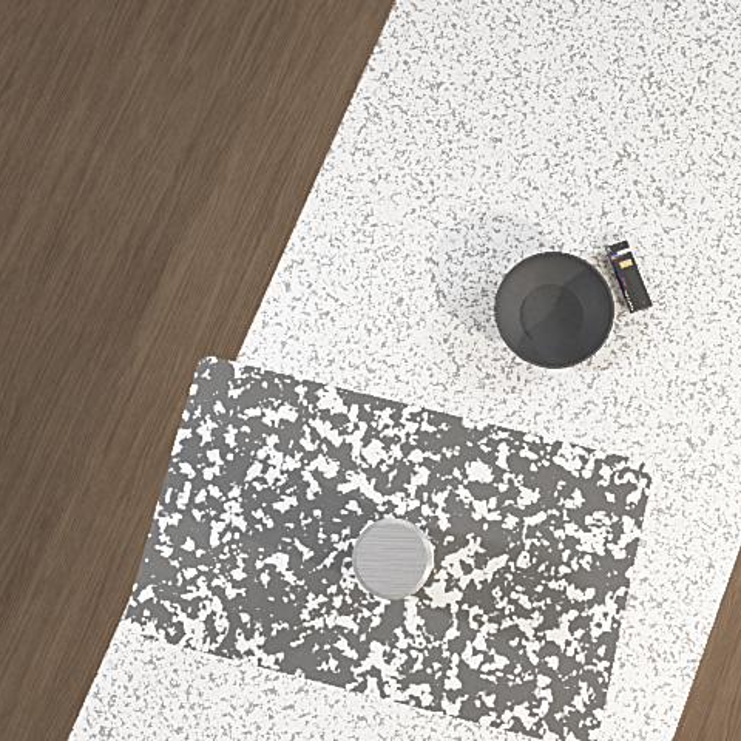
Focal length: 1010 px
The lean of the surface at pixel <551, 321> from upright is 90°.
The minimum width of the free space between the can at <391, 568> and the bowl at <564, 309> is 183 millimetres.
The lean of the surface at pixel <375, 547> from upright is 90°.
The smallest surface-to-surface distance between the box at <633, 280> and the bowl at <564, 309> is 23 millimetres.
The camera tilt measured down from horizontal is 80°.
